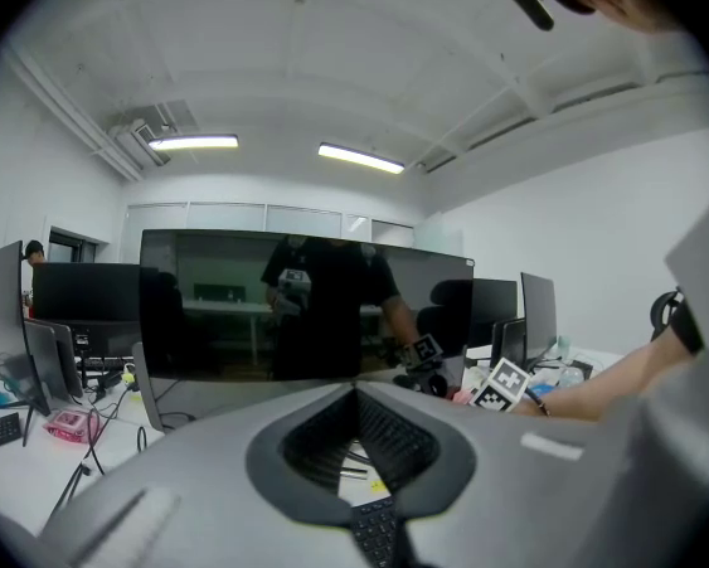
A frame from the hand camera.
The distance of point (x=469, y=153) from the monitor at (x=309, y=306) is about 3.71 m.
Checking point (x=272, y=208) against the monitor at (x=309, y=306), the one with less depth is the monitor at (x=309, y=306).
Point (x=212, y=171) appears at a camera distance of 2.18 m.
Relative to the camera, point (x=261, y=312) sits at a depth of 0.25 m.
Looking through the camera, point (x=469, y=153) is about 2.53 m away.
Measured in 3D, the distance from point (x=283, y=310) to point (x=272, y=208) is 2.75 m.
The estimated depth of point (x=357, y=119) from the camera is 2.29 m.
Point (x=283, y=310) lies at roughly 0.26 m from the camera.
